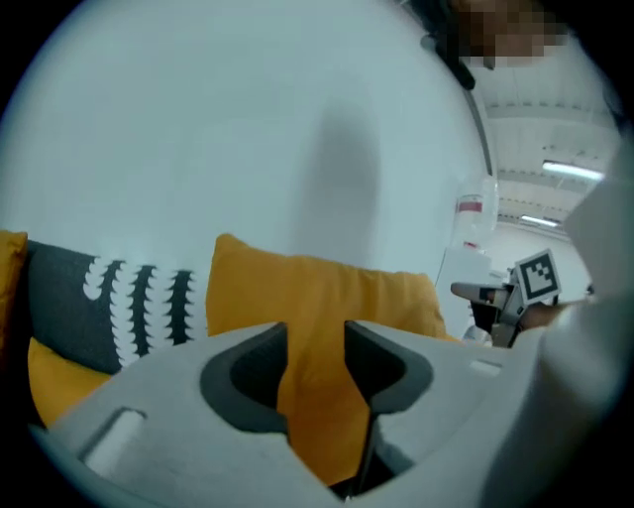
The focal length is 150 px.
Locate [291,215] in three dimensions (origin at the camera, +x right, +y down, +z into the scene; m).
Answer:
(-0.046, -0.073, 0.282)

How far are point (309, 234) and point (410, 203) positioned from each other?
40.4 cm

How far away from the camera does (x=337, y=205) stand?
325 millimetres

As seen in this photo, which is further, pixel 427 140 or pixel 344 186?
pixel 427 140

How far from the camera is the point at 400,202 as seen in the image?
0.433 metres

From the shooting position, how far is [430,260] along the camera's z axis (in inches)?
25.70

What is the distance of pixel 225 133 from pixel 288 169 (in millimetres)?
130

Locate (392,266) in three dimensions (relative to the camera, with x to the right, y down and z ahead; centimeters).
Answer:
(27.0, 4.5, 48.7)

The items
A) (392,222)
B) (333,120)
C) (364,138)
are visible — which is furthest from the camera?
(392,222)

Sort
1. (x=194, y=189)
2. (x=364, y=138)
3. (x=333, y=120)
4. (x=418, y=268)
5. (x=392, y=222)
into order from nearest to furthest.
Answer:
(x=194, y=189) < (x=333, y=120) < (x=364, y=138) < (x=392, y=222) < (x=418, y=268)

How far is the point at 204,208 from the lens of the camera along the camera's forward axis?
8.14 inches

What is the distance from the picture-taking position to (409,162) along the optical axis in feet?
1.371

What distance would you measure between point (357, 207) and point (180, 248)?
0.376 meters

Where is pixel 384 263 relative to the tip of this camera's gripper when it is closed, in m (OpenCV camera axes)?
(0.218, -0.021, 0.350)

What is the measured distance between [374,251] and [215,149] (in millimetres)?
444

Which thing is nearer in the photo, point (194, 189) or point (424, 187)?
point (194, 189)

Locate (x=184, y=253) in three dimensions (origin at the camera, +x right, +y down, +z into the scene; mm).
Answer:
(-220, 0, 205)

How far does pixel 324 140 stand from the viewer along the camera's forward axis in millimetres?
271

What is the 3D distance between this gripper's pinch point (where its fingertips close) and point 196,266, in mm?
240

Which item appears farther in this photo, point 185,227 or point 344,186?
point 344,186

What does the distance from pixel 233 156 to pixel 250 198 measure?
8.0 centimetres

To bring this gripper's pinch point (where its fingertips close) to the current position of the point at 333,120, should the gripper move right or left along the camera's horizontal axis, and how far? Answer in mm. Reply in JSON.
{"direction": "right", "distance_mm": 32}

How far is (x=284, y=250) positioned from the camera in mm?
292

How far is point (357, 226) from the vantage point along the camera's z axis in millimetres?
367

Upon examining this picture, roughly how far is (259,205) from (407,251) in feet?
1.738

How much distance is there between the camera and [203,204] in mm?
205
